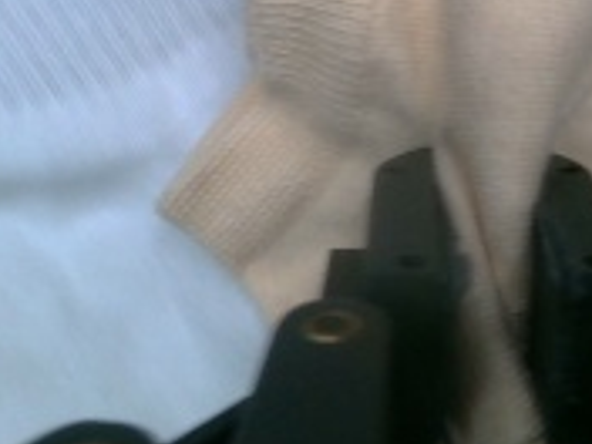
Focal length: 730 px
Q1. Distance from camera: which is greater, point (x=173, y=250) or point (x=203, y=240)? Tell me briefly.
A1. point (x=173, y=250)

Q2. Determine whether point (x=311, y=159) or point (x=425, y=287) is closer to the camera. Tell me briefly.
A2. It looks like point (x=425, y=287) is nearer.

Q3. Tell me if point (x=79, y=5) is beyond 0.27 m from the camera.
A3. No.

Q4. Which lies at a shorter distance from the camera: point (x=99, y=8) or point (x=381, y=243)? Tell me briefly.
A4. Going with point (x=381, y=243).

